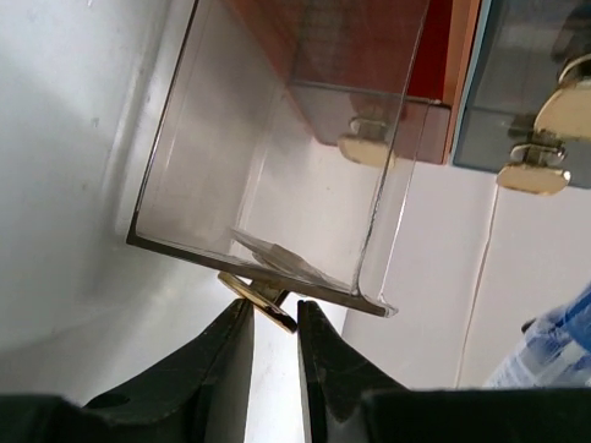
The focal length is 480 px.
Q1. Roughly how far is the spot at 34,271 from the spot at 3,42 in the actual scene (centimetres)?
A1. ~4.4cm.

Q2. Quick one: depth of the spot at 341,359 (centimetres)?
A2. ~9.3cm.

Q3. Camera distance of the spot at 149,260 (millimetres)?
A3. ~141mm.

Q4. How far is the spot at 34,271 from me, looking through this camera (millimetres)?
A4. ~99mm.

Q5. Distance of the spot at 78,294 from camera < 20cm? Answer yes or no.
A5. Yes.

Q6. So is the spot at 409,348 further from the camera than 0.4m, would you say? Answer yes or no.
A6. Yes.

